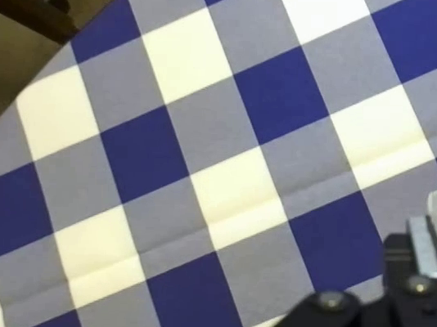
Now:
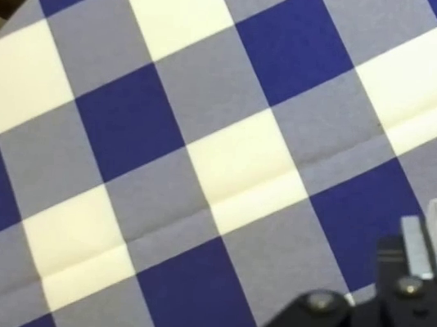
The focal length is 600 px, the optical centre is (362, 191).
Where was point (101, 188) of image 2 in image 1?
[120, 208]
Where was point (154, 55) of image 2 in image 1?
[166, 99]
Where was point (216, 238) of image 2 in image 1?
[212, 252]
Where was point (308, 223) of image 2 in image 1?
[287, 242]
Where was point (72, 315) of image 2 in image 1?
[93, 311]
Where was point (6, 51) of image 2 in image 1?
[43, 91]
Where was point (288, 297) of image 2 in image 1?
[269, 304]
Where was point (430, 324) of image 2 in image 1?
on the gripper
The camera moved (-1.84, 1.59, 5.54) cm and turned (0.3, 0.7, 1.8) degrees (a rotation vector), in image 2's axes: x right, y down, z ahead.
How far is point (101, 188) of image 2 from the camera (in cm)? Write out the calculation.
In image 1: (120, 208)
Lens distortion: small
Without the rotation = (120, 208) rotated by (-0.3, -0.7, -1.8) degrees = (112, 219)
Disparity in y = 219 - 188 = 31 px
Pixels from centre = 219 - 191 = 28 px
Depth = (focal length * move down - pixels from centre * move ahead) / disparity = (600 * 1.59 - 28 * 5.54) / 31 = (954 - 155.12) / 31 = 798.88 / 31 = 25.8 cm
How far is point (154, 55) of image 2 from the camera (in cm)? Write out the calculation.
In image 1: (166, 99)
Lens distortion: small
Without the rotation = (166, 99) rotated by (-0.3, -0.7, -1.8) degrees = (155, 108)
Disparity in y = 108 - 55 = 53 px
Pixels from centre = 108 - 191 = -83 px
Depth = (focal length * move down - pixels from centre * move ahead) / disparity = (600 * 1.59 - (-83) * 5.54) / 53 = (954 - (-459.82)) / 53 = 1413.82 / 53 = 26.7 cm
